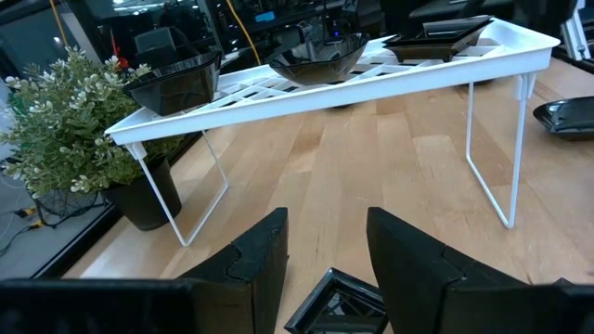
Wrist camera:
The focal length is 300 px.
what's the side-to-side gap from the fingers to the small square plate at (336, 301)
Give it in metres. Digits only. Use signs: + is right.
+0.018
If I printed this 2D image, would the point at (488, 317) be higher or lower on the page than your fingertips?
Lower.
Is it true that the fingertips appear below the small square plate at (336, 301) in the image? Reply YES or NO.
NO.
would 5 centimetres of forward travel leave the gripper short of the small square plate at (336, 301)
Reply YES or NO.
YES.
